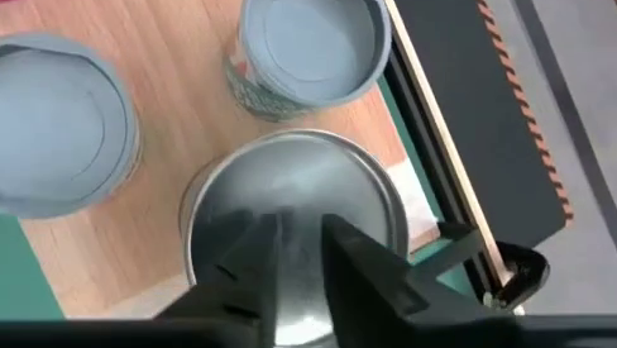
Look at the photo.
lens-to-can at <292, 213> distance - 12.3 centimeters
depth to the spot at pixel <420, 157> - 40.7 centimeters
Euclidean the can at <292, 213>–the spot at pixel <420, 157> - 30.6 centimeters
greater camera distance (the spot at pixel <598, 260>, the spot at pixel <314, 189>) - the spot at pixel <598, 260>
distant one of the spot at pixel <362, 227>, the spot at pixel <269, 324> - the spot at pixel <362, 227>
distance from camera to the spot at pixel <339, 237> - 9.1 centimeters
